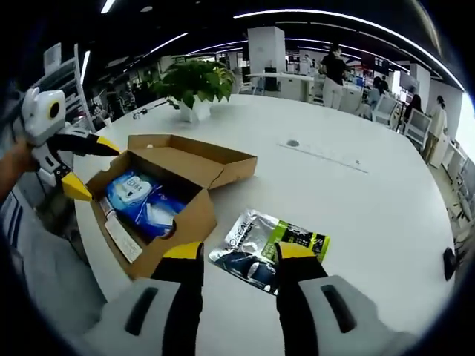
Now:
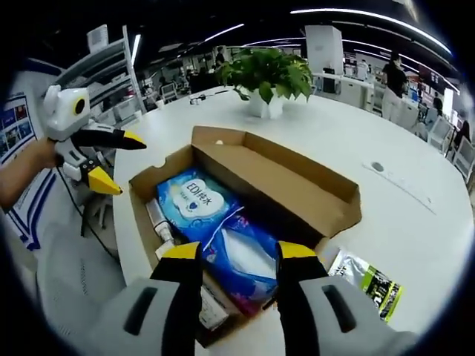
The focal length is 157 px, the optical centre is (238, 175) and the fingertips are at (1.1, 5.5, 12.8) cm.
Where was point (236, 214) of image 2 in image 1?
[157, 192]
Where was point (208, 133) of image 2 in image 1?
[140, 140]
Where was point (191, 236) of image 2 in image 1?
[128, 213]
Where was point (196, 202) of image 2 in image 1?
[132, 191]
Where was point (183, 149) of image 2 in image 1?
[122, 154]
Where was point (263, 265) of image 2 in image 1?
[169, 217]
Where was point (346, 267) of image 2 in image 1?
[254, 223]
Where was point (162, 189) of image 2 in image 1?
[110, 188]
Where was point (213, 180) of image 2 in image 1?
[144, 174]
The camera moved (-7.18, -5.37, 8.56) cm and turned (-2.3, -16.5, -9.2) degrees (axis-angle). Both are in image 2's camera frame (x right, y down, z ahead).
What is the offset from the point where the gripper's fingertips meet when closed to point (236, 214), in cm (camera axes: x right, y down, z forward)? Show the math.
Same point in image 1: (157, 192)
Lens distortion: small
Corrected for the turn = (157, 192) rotated by (2.3, 16.5, 9.2) degrees = (207, 176)
Shift in y = 176 - 214 = -38 px
Pixels from centre = 176 - 175 = 1 px
Depth = (focal length * move down - pixels from centre * move ahead) / shift = (157 * (-5.37) - 1 * 8.56) / (-38) = (-843.09 - 8.56) / (-38) = -851.65 / (-38) = 22.4 cm
Right of the camera = (x - centre x) * depth / focal length = (236 - 238) * 22.4 / 157 = -0.3 cm
Down from the camera = (y - centre y) * depth / focal length = (214 - 175) * 22.4 / 157 = 5.6 cm
Offset = (right, down, depth) - fingertips = (-0.3, 5.6, 22.4) - (1.1, 5.5, 12.8) = (-1.4, 0.1, 9.6) cm
Would closing now pinch that exact spot? no
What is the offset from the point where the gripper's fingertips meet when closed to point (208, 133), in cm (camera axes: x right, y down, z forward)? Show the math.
Same point in image 1: (140, 140)
Lens distortion: too large to triangulate
Depth ~ 33.2 cm
Right of the camera ~ -6.4 cm
Down from the camera ~ -9.1 cm
Offset = (right, down, depth) - fingertips = (-6.4, -9.1, 33.2) - (1.1, 5.5, 12.8) = (-7.5, -14.6, 20.4) cm
Would closing now pinch that exact spot? no
